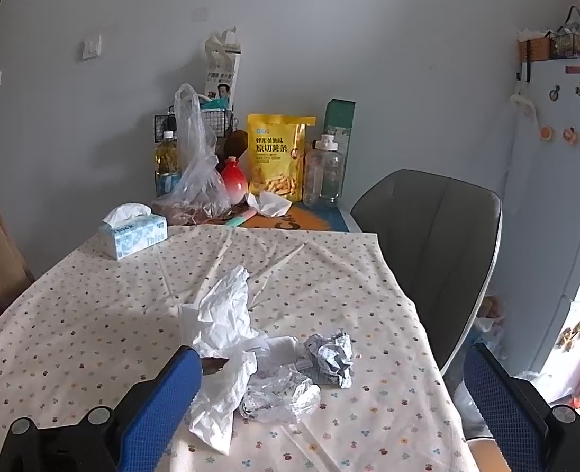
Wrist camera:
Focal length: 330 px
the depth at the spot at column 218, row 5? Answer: 989mm
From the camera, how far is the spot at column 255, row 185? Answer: 993mm
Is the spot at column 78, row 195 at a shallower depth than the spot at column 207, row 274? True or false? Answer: False
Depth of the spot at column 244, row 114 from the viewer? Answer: 1142mm
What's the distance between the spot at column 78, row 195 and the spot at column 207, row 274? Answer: 1099mm
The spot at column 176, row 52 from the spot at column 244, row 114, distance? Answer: 386mm
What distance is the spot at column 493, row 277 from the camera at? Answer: 1244mm
